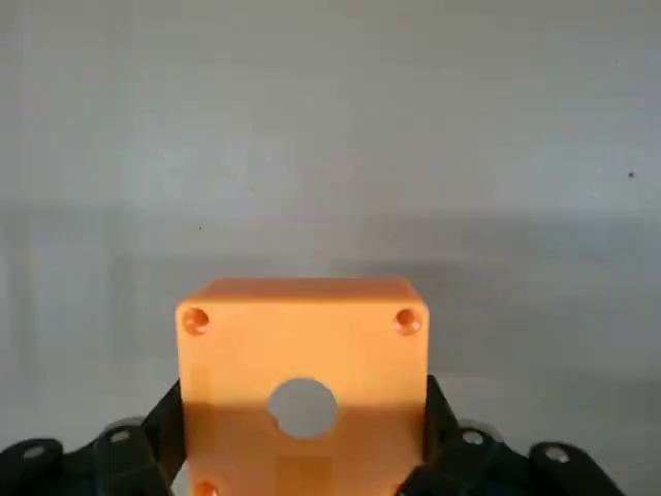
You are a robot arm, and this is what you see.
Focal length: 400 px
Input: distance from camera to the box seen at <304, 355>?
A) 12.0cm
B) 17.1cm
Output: A) 12.0cm
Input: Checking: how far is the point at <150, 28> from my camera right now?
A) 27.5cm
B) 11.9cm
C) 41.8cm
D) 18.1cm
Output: A) 27.5cm
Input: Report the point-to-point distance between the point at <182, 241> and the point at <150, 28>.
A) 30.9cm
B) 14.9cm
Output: B) 14.9cm
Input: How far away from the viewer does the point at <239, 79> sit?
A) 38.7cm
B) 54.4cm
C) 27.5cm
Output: C) 27.5cm
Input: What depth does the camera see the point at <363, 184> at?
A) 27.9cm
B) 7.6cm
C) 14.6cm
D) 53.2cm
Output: A) 27.9cm
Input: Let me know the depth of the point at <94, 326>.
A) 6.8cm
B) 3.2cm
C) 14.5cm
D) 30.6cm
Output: D) 30.6cm
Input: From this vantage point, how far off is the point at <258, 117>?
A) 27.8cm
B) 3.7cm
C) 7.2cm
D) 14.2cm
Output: A) 27.8cm
